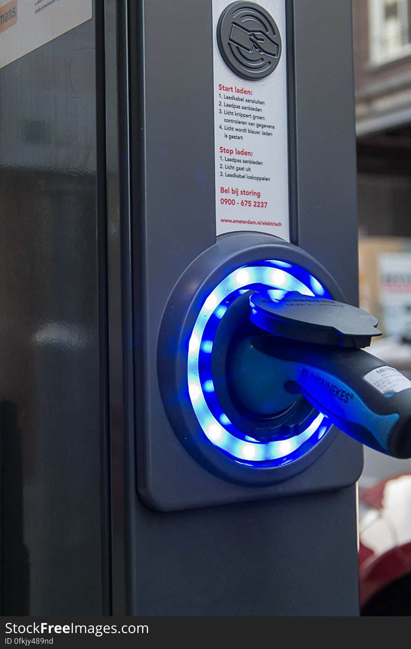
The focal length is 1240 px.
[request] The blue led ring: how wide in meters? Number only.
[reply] 0.121
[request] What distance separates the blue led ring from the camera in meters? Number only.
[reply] 0.744
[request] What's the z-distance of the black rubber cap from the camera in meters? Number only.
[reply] 0.709
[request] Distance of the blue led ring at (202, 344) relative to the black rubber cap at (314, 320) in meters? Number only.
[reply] 0.074
